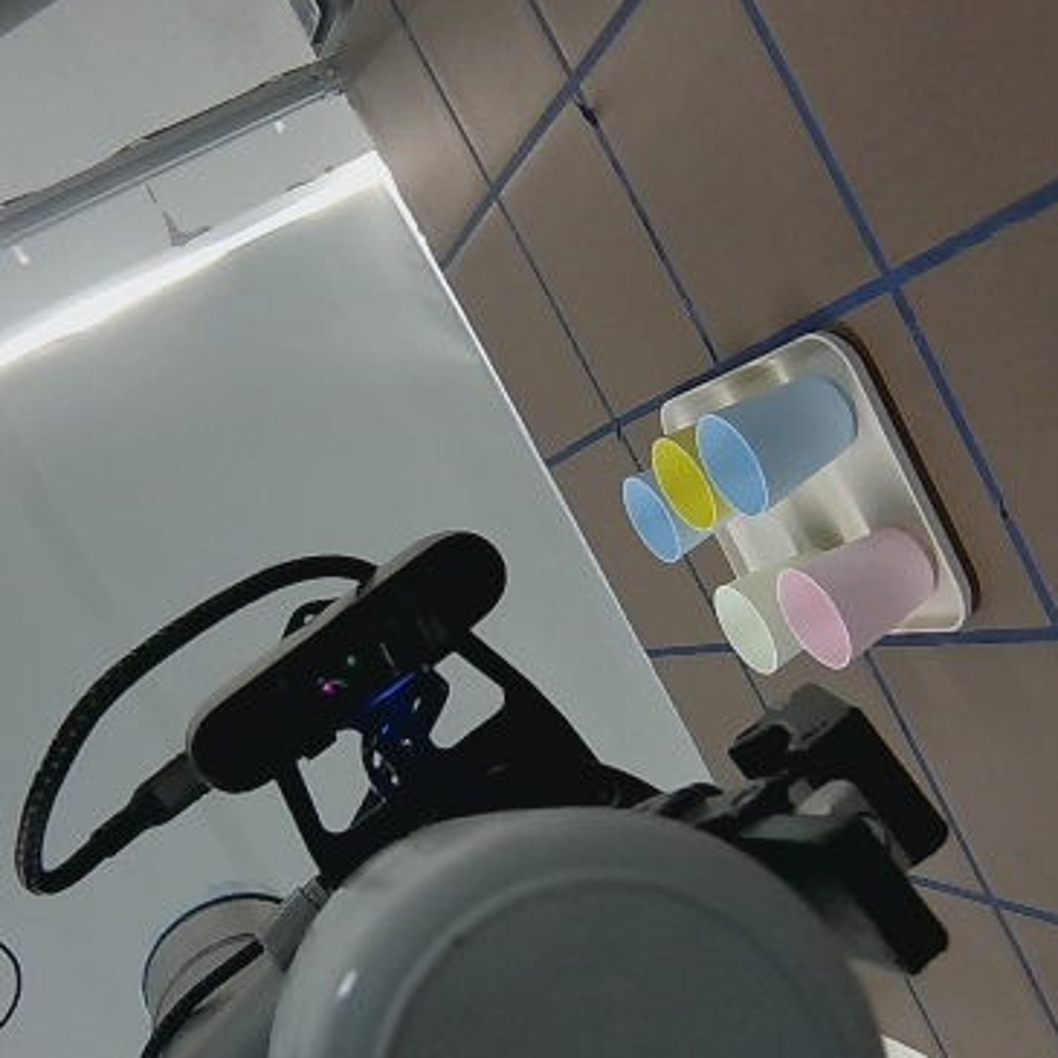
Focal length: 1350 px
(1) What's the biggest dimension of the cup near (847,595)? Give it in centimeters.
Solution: 9.7 cm
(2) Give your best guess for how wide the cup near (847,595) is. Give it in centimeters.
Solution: 6.5 cm
